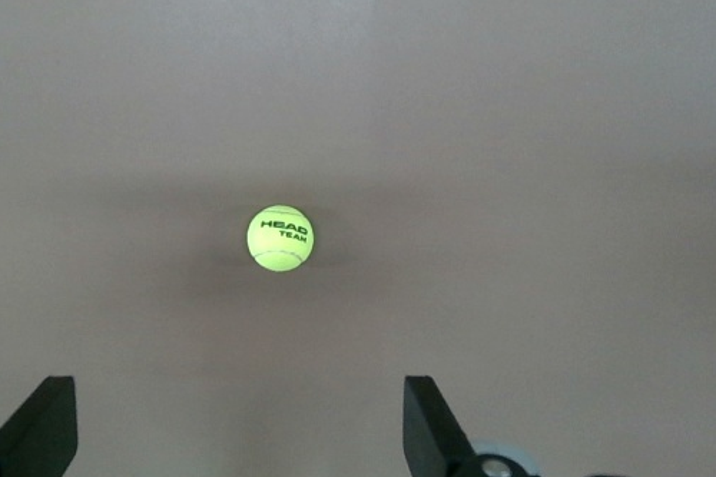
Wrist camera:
How far forward along the approach axis does the tennis ball sit relative to the gripper's fingertips? A rough figure will do. Write numbers in words.
three hundred seventy-one millimetres
Say whether the arm needs to shift left or right to align with the tennis ball.
right
